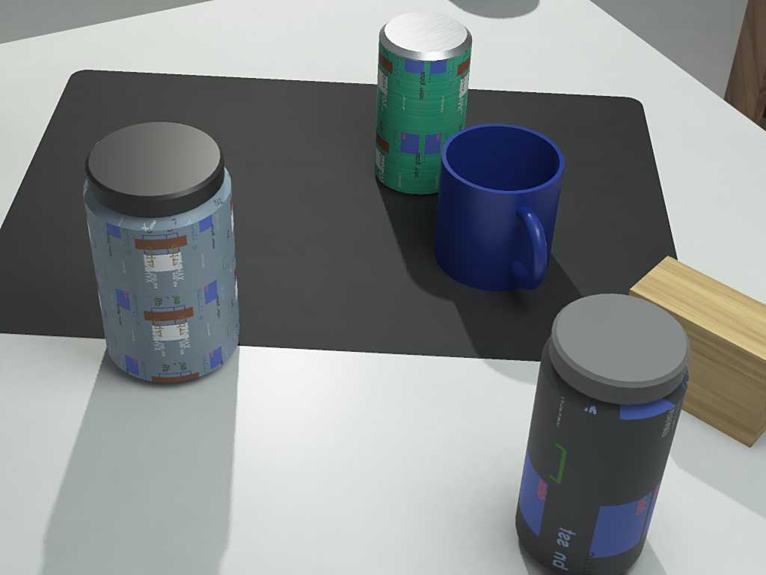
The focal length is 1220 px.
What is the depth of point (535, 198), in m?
0.79
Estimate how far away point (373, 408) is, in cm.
75.0
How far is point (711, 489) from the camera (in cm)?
70.9
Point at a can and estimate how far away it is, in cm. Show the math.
Pixel: (419, 98)
Edges: (419, 196), (426, 12)
Size in the image = √((426 − 419)² + (196 − 12)²) = 184 px
Actual size ≈ 13.4 cm
Distance from the camera = focal length × actual size ÷ size in the image = 1220 × 13.4 ÷ 184 = 88.8 cm
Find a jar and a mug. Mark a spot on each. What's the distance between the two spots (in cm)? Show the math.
Jar: pixel (163, 250), depth ≈ 68.5 cm
Mug: pixel (497, 220), depth ≈ 79.8 cm
Offset across the image ≈ 19.9 cm
Depth offset = 79.8 − 68.5 = 11.3 cm
Straight-line distance = √(offset across the image² + depth offset²) = √(19.9² + 11.3²) = 22.9 cm
